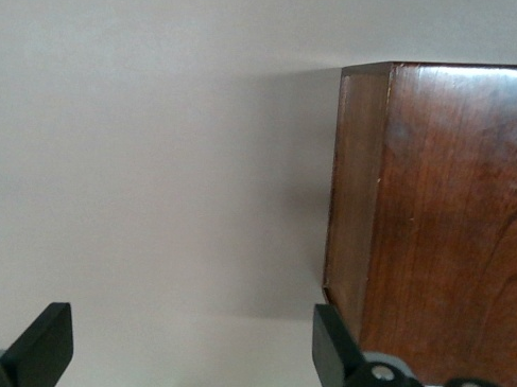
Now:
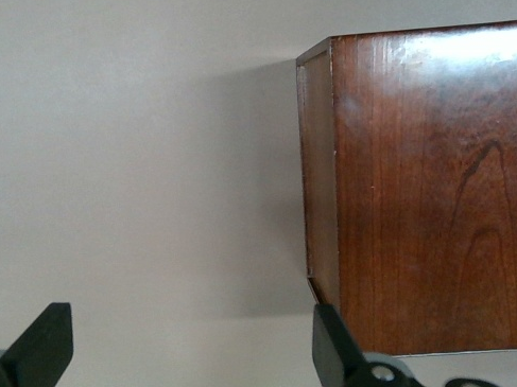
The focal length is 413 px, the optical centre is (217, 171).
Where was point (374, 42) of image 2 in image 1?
[437, 73]
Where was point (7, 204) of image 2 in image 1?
[33, 178]
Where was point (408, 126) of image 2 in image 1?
[458, 163]
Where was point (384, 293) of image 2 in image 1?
[407, 323]
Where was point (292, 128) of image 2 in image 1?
[328, 138]
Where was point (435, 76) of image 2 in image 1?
[496, 115]
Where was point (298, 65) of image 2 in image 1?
[344, 74]
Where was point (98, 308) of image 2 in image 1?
[111, 290]
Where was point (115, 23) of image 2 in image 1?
[160, 9]
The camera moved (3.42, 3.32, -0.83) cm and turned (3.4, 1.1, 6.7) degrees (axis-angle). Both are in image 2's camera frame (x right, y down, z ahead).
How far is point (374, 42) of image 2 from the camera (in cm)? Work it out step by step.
In image 1: (437, 73)
Lens distortion: small
Corrected for the turn = (437, 73) rotated by (-3.4, -1.1, -6.7) degrees = (413, 75)
Disparity in x = 413 - 374 = 39 px
Pixels from centre = 413 - 217 = 196 px
Depth = (focal length · move right - pixels from centre · move ahead) / disparity = (413 · 3.42 - 196 · (-0.83)) / 39 = (1412.46 - (-162.68)) / 39 = 1575.14 / 39 = 40.4 cm
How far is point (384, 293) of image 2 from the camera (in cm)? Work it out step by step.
In image 1: (407, 323)
Lens distortion: small
Corrected for the turn = (407, 323) rotated by (-3.4, -1.1, -6.7) degrees = (420, 327)
Disparity in x = 420 - 384 = 36 px
Pixels from centre = 420 - 217 = 203 px
Depth = (focal length · move right - pixels from centre · move ahead) / disparity = (413 · 3.42 - 203 · (-0.83)) / 36 = (1412.46 - (-168.49)) / 36 = 1580.95 / 36 = 43.9 cm
